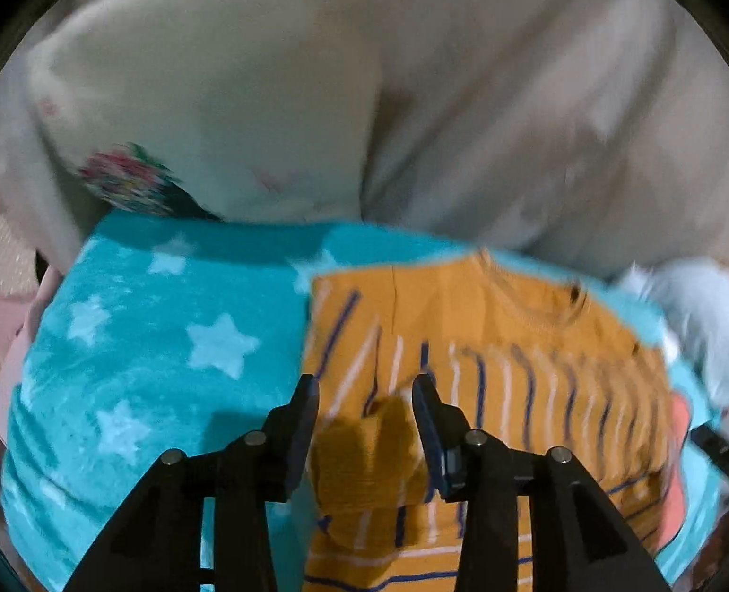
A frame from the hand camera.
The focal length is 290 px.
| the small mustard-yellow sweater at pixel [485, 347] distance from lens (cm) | 21 |
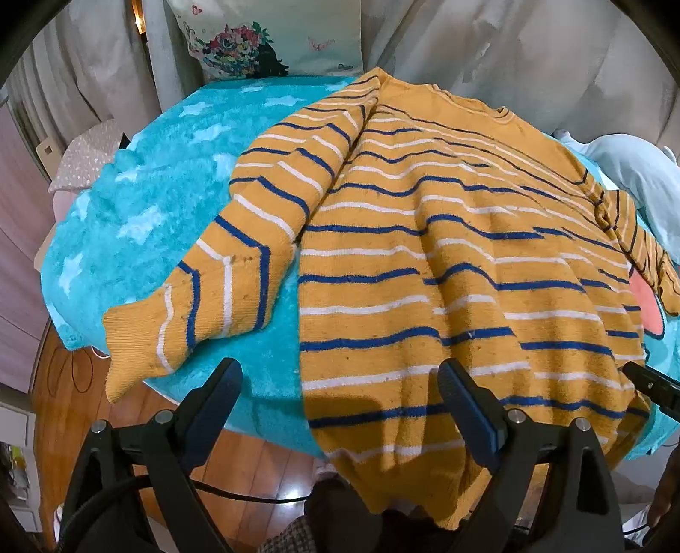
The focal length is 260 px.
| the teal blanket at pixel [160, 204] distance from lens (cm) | 21 |
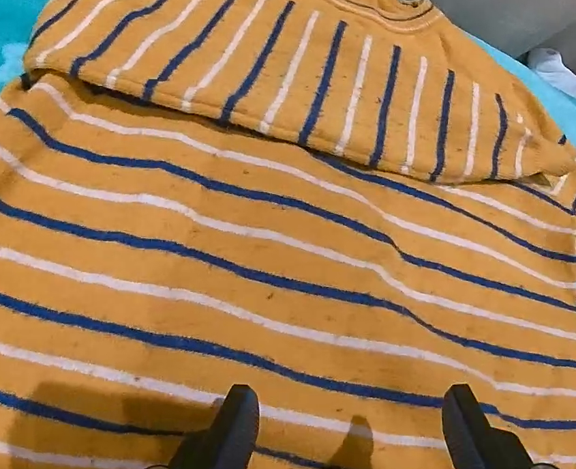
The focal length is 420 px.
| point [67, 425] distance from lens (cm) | 13 |
